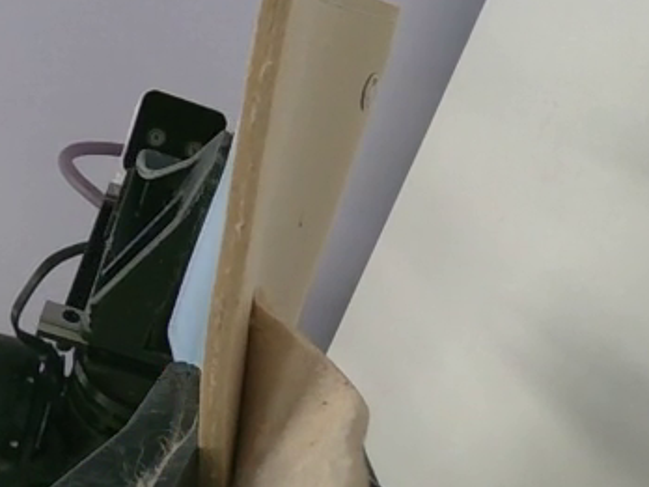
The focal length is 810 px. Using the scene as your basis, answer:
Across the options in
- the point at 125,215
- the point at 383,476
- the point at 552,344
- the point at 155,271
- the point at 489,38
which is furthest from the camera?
the point at 489,38

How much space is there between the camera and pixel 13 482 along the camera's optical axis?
33.7 cm

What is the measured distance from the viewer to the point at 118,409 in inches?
11.97

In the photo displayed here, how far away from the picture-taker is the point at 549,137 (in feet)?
1.798

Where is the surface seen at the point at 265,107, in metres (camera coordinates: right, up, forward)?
(-0.008, 0.018, 0.108)

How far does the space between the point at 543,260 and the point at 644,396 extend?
12.9cm

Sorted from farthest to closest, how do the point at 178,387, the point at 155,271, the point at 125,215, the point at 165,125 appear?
the point at 165,125
the point at 125,215
the point at 155,271
the point at 178,387

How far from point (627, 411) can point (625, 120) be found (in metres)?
0.170

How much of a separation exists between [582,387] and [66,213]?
1.622ft

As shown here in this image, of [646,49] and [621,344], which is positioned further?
[646,49]

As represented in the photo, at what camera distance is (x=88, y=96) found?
710 millimetres

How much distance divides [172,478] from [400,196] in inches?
26.14

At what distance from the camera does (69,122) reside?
71.4cm

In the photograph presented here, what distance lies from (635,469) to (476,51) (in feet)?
1.296

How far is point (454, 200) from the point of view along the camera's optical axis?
64.3 cm

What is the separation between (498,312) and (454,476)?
0.111 meters

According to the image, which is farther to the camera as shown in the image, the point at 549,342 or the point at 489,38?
the point at 489,38

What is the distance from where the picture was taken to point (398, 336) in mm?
664

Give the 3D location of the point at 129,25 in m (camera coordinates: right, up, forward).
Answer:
(-0.172, 0.191, 0.699)

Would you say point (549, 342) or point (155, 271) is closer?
point (155, 271)

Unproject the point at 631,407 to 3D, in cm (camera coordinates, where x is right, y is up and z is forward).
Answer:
(14.9, -8.1, 40.7)

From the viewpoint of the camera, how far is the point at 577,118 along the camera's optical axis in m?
0.525

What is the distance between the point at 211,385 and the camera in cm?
10.0
